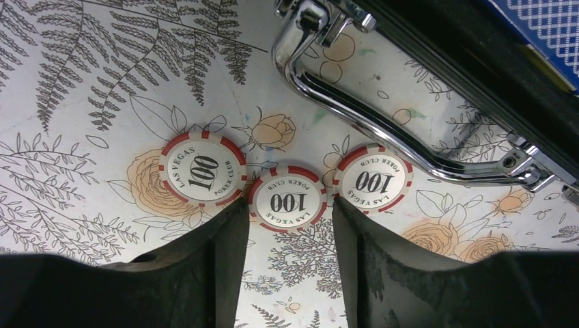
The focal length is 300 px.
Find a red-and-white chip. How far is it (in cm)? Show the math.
Pixel: (201, 160)
Edge pixels: (160, 172), (245, 166)
Size in pixels = √((245 - 160)² + (172 - 166)²) = 85 px
Actual size ≈ 3.9 cm
Distance from the camera = focal length · actual size / size in pixels = 300 · 3.9 / 85 = 13.8 cm
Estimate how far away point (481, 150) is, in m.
0.145
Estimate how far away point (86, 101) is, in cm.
11.9
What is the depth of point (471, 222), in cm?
17.0
